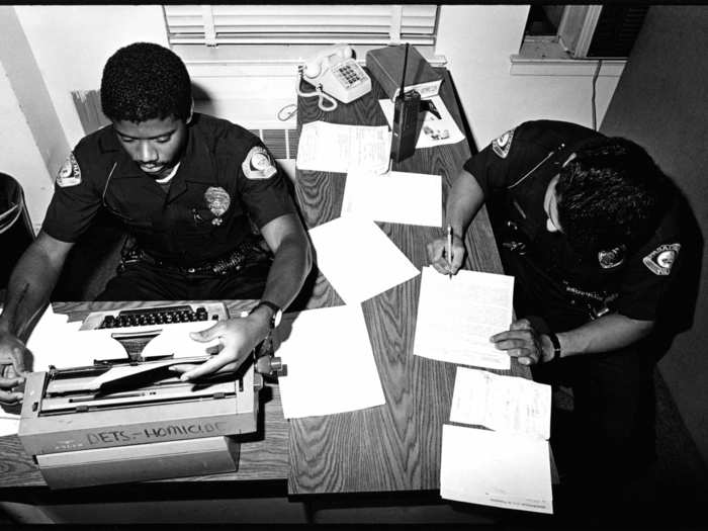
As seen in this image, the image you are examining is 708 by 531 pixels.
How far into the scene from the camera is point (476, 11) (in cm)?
216

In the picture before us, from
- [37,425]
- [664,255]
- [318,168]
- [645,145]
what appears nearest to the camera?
[37,425]

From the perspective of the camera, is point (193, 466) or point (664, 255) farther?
point (664, 255)

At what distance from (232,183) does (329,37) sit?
1.10 metres

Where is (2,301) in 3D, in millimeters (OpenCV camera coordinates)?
(-901, 93, 1326)

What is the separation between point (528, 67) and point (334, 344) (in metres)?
1.74

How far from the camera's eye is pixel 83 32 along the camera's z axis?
2.08m

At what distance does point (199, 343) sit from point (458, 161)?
44.4 inches

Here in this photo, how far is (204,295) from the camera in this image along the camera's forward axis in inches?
63.8

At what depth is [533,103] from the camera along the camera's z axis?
8.12 ft

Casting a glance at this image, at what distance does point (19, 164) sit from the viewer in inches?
87.8

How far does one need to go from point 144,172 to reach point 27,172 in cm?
118

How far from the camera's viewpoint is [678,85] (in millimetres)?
1945

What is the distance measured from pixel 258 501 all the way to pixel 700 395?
1604 mm

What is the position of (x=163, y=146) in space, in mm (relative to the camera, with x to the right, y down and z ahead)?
(-475, -298, 1289)

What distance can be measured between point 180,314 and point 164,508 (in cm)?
51

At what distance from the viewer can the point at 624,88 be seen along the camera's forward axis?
231 centimetres

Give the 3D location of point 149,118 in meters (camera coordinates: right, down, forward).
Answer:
(-0.48, -0.34, 1.21)

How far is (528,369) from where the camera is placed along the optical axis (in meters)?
1.24

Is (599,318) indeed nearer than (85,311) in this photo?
No

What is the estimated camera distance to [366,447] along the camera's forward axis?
1.09 m

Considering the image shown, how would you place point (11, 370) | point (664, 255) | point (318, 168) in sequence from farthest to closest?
point (318, 168) > point (664, 255) > point (11, 370)

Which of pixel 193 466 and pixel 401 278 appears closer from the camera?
pixel 193 466
